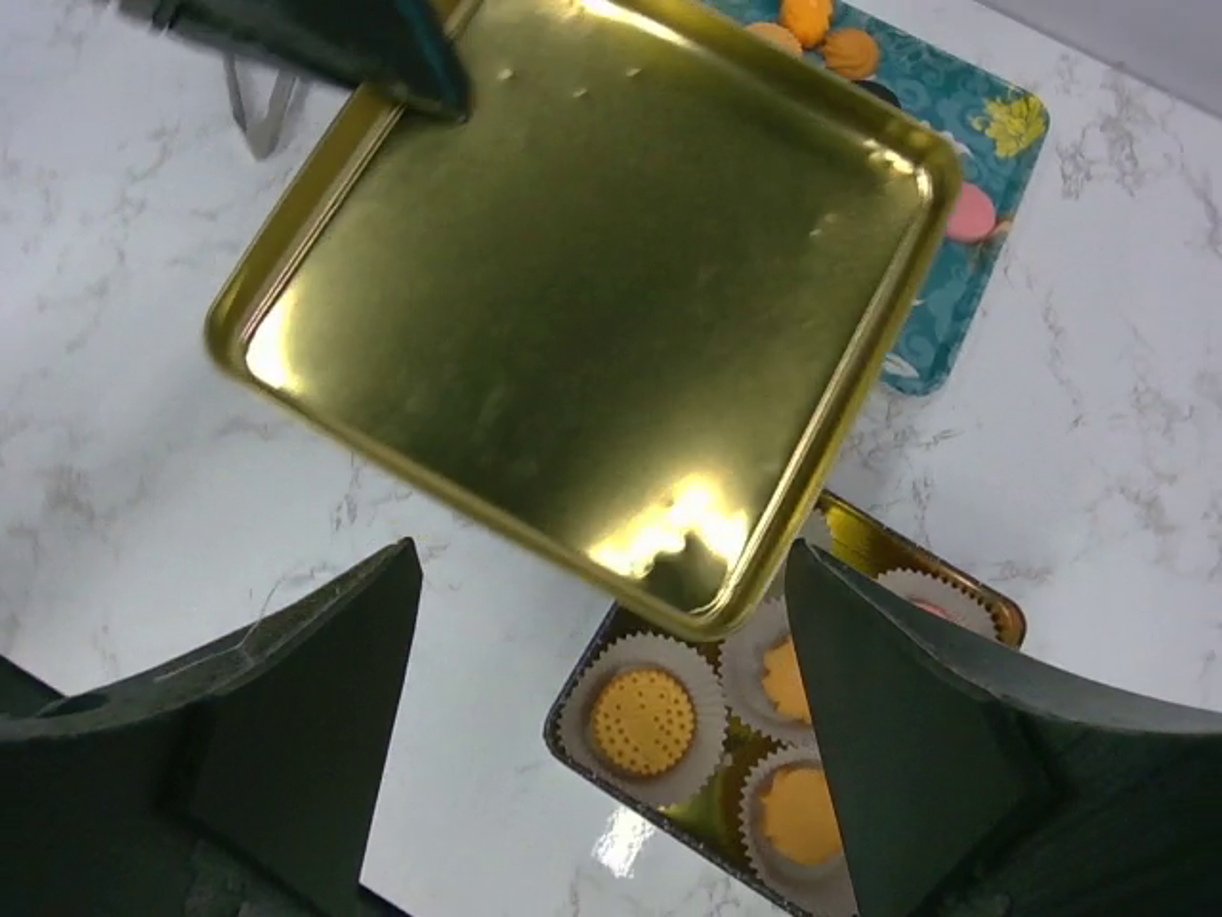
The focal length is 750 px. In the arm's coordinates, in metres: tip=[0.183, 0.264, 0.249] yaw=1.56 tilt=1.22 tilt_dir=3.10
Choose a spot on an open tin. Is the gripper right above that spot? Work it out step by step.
Open tin: at (583, 736)
Where the gripper would land: (559, 669)
Offset right in the image ≈ 0.011 m
Offset up in the image ≈ -0.032 m
Image right, in the arm's axes = (cos(yaw), sin(yaw)) = (cos(1.56), sin(1.56)) = (0.011, 1.000)
Image up, in the arm's axes = (-sin(yaw), cos(yaw)) = (-1.000, 0.011)
Move = offset right × image right + offset up × image up = 0.011 × (0.011, 1.000) + (-0.032) × (-1.000, 0.011) = (0.032, 0.011) m
Target = tip + move = (0.183, 0.264) + (0.032, 0.011) = (0.215, 0.275) m
Distance to move = √(0.032² + 0.011²) = 0.034 m
Lined up (within 0.02 m)? 0.034 ≥ 0.02, so no
